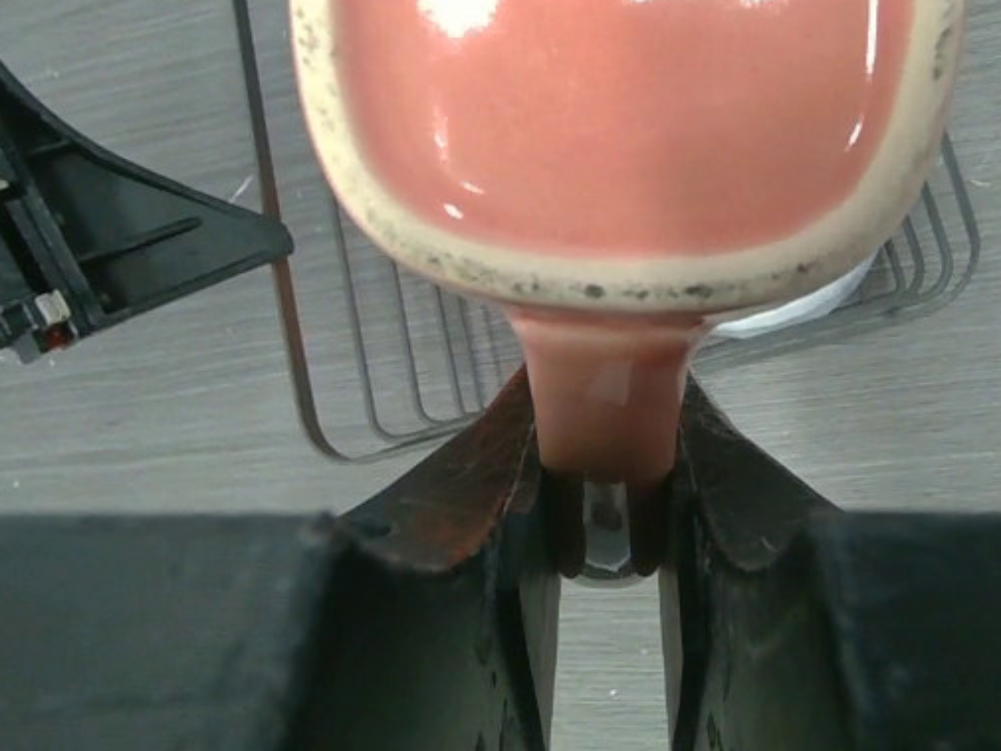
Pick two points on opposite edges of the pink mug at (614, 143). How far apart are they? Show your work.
True size ~ 5.9 cm
Edge pixels: (314, 143), (936, 143)
Apparent size = 936 - 314 = 622 px
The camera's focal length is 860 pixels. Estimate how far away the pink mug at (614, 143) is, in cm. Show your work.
Distance from the camera = focal length * true size / apparent size = 860 * 5.9 / 622 = 8.2 cm
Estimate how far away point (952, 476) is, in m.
0.359
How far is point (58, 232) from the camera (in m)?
0.275
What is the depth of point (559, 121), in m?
0.080
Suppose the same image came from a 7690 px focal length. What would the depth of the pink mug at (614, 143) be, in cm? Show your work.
Distance from the camera = focal length * true size / apparent size = 7690 * 5.9 / 622 = 72.9 cm
